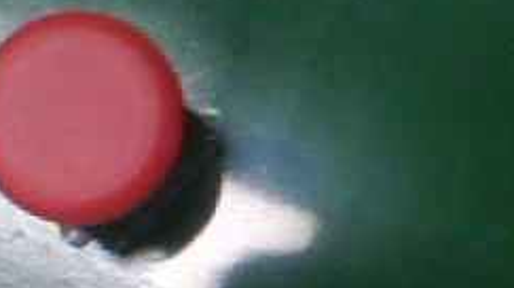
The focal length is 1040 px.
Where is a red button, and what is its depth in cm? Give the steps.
Position in the image: (81, 111)
Edge pixels: (5, 43), (155, 193)
Apparent size = sqrt((155 - 5)^2 + (193 - 43)^2) = 212 px
Real size: about 3.8 cm
Depth = focal length * real size / apparent size = 1040 * 3.8 / 212 = 18.6 cm
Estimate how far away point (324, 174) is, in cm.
25.0
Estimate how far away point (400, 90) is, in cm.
25.1
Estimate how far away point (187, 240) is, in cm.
25.2
